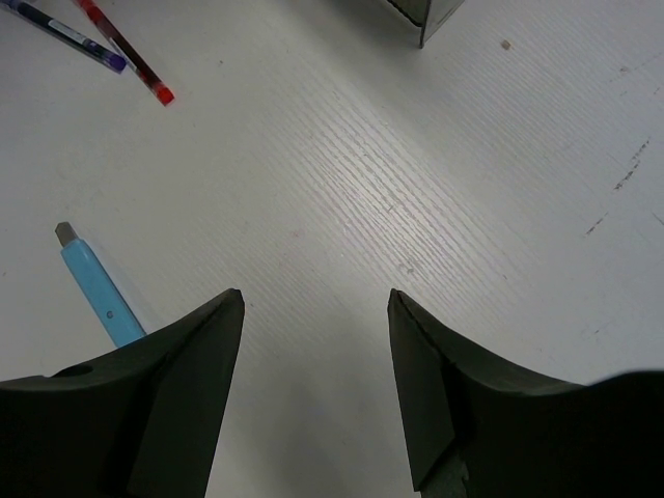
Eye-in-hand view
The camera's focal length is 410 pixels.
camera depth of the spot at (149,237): 27 centimetres
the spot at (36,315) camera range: 27 centimetres
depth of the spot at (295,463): 25 centimetres
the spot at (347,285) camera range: 25 centimetres
